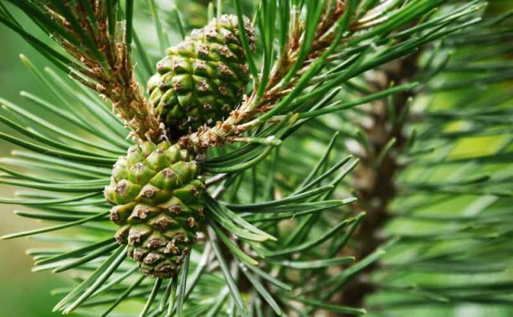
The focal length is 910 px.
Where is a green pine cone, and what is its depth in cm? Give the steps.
Location: (156, 205)
Endpoints: (151, 142), (161, 277)
Apparent size = √((161 - 151)² + (277 - 142)²) = 135 px
Real size ≈ 4.2 cm
Distance = focal length × real size / apparent size = 910 × 4.2 / 135 = 28.3 cm
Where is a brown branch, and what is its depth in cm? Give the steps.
Location: (381, 174)
Endpoints: (354, 306), (397, 61)
Apparent size = √((397 - 354)² + (306 - 61)²) = 249 px
Real size ≈ 11.7 cm
Distance = focal length × real size / apparent size = 910 × 11.7 / 249 = 42.8 cm
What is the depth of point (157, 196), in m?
0.28
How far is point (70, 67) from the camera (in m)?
0.28
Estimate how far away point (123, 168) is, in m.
0.28
